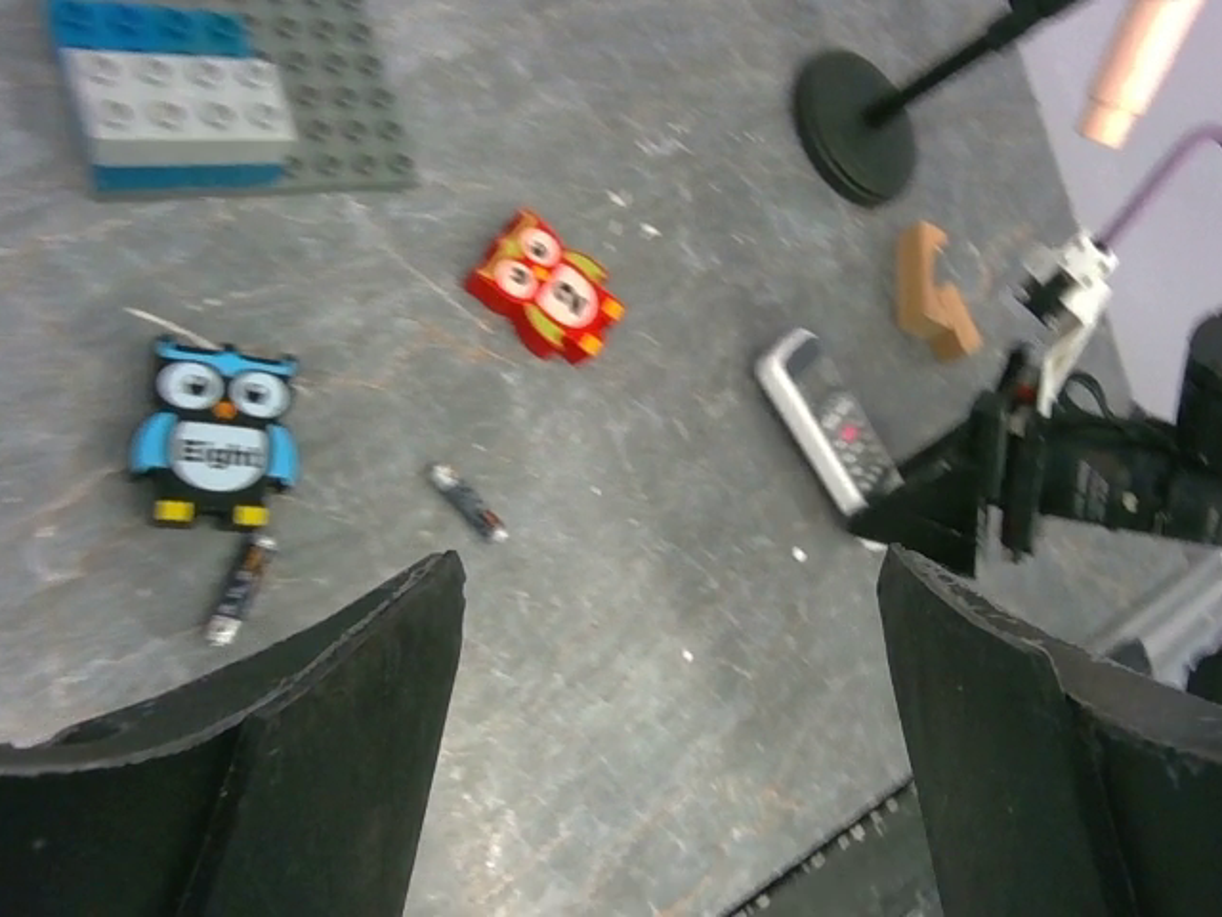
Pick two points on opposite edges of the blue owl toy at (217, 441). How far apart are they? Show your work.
Physical span ≈ 6.3 cm
Edge pixels: (205, 514), (233, 348)
Span in pixels = sqrt((233 - 205)^2 + (514 - 348)^2) = 168 px
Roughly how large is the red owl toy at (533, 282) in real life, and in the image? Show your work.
Physical span ≈ 6.7 cm
Edge pixels: (490, 248), (602, 337)
Span in pixels = sqrt((602 - 490)^2 + (337 - 248)^2) = 143 px
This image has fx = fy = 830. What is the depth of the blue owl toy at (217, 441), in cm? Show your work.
Distance from the camera = focal length * physical span / span in pixels = 830 * 6.3 / 168 = 31.1 cm
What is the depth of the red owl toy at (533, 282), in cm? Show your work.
Distance from the camera = focal length * physical span / span in pixels = 830 * 6.7 / 143 = 38.9 cm
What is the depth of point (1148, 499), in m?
0.389
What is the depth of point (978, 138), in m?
0.694
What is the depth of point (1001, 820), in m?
0.094
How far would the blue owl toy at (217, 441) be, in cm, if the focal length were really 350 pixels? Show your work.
Distance from the camera = focal length * physical span / span in pixels = 350 * 6.3 / 168 = 13.1 cm
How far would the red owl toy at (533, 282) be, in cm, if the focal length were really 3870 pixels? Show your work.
Distance from the camera = focal length * physical span / span in pixels = 3870 * 6.7 / 143 = 181.3 cm
